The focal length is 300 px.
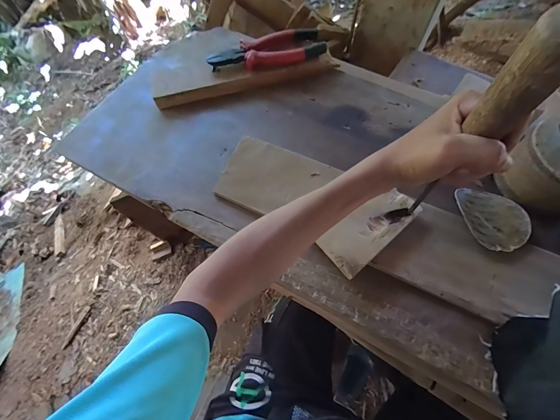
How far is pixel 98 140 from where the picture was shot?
0.463 metres

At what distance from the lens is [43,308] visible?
127.0 cm

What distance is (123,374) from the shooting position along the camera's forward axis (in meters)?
0.189

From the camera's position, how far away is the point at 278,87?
49.2cm

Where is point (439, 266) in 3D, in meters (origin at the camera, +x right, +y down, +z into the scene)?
(0.185, 0.066, 0.348)

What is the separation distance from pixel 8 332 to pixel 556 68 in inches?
71.02

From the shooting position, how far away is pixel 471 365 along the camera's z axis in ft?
1.036

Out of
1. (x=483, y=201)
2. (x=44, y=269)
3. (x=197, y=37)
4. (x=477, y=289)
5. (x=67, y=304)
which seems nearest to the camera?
(x=477, y=289)

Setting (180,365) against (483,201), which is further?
(483,201)

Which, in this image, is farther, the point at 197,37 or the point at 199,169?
the point at 197,37

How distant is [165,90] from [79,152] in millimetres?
160

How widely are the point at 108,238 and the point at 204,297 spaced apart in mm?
1375

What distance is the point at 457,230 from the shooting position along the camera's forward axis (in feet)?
1.170

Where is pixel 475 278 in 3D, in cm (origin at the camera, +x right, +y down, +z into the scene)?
(22.4, 7.9, 34.2)

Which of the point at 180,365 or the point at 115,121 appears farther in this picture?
the point at 115,121

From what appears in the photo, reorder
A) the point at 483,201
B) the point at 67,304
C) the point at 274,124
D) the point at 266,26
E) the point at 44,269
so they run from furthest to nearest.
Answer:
the point at 44,269 → the point at 67,304 → the point at 266,26 → the point at 274,124 → the point at 483,201

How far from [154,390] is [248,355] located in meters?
0.305

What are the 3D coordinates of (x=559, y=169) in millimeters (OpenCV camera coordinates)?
(307, -45, 328)

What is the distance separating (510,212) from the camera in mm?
374

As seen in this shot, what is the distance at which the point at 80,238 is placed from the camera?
165.2 cm

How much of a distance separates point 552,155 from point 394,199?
0.573ft

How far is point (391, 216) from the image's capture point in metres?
0.360

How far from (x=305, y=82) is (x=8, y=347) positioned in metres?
1.562
